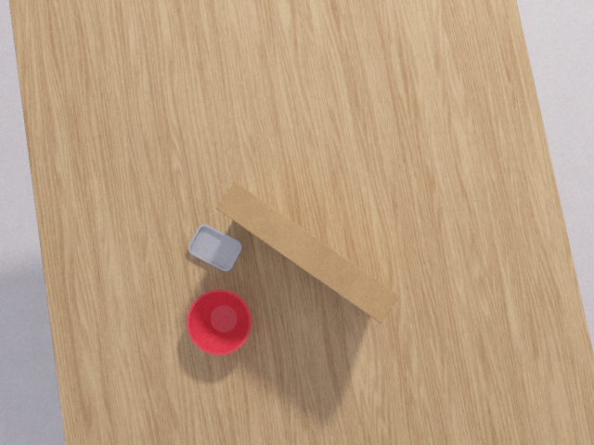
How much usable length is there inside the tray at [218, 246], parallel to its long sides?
2.6 inches
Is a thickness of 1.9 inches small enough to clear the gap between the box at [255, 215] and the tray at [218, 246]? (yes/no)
No
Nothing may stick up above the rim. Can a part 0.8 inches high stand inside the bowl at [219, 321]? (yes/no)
Yes
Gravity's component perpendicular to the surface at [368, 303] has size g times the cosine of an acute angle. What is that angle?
0 deg
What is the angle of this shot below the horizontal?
85 deg
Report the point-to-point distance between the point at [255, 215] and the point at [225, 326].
8.7 inches
